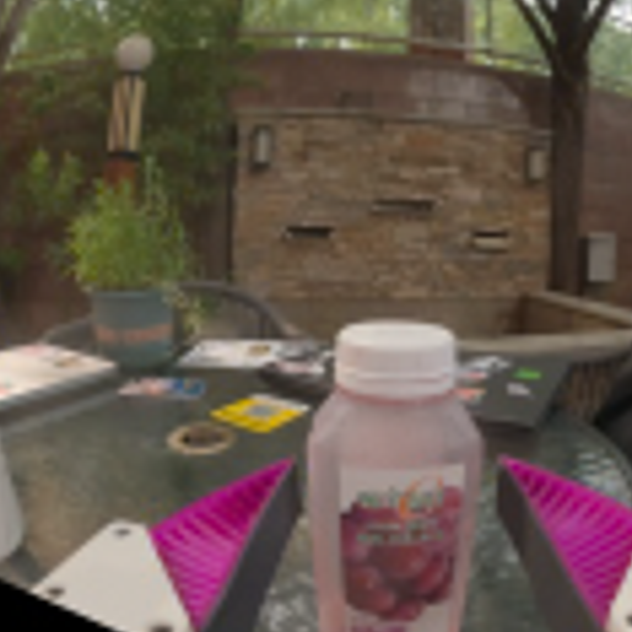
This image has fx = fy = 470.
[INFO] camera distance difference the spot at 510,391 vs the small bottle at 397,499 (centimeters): 31.6
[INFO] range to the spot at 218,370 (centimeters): 67.6
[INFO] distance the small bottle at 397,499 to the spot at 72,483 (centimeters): 30.3
